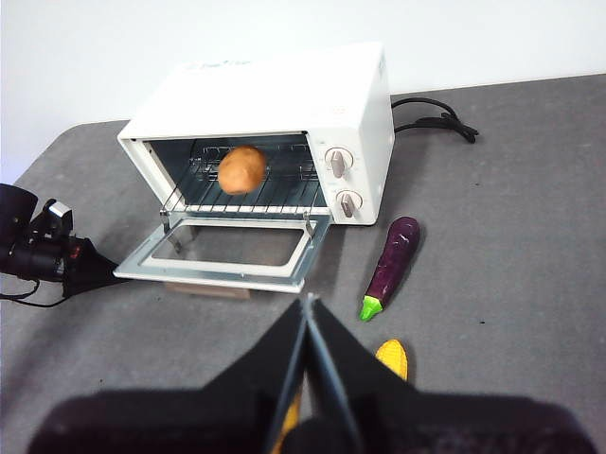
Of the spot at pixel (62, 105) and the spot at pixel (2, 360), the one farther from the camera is the spot at pixel (62, 105).
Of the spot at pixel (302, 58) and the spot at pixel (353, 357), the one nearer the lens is the spot at pixel (353, 357).
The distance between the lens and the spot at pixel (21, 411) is 0.57 meters.
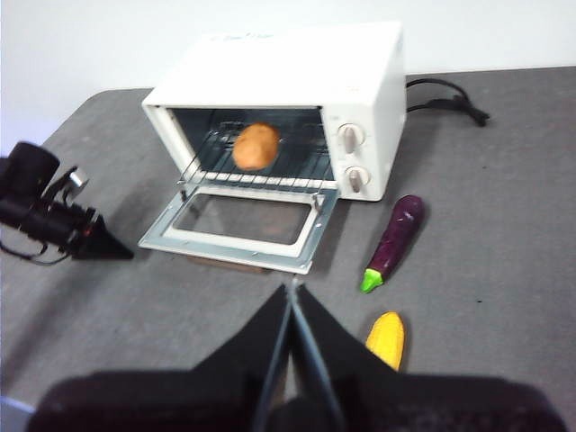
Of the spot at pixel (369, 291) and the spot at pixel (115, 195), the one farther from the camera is the spot at pixel (115, 195).
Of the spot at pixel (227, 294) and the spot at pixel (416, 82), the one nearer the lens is the spot at pixel (227, 294).
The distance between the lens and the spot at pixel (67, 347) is 0.60 meters.
